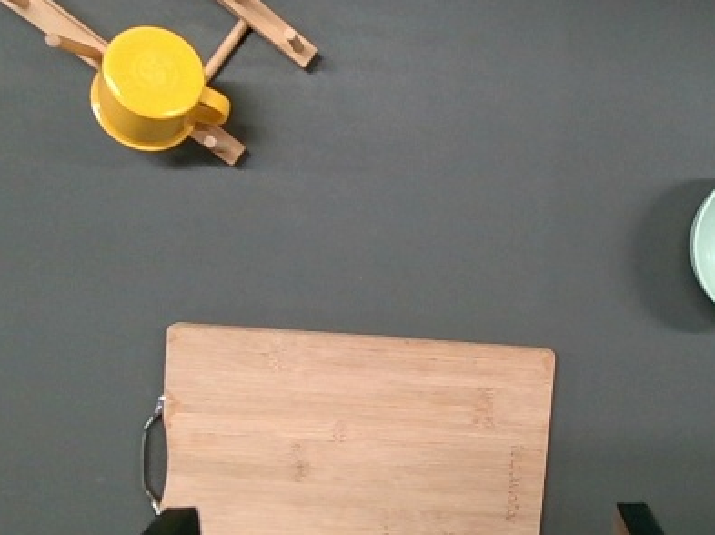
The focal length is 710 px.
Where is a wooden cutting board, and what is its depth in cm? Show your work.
Position in the image: (366, 472)
Opposite edges: (168, 458), (542, 483)
Span in the image = √((542 - 168)² + (483 - 458)²) = 375 px
True span ≈ 32.6 cm
Depth = focal length · true span / span in the image = 710 · 32.6 / 375 = 61.7 cm
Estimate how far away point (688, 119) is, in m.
0.614
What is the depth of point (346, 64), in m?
0.597
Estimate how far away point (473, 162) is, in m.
0.608
